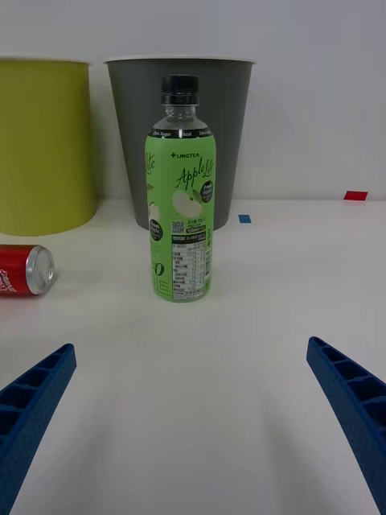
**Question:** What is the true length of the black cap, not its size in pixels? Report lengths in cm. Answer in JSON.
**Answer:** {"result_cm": 2.9}

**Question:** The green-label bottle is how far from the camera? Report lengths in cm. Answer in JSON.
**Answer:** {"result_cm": 26.0}

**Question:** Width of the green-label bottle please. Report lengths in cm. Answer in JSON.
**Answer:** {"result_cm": 6.1}

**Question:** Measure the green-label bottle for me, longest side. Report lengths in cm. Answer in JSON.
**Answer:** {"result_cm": 20.7}

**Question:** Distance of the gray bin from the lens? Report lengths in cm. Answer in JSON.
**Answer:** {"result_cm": 37.9}

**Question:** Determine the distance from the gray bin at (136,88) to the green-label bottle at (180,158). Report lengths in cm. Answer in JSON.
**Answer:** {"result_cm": 18.1}

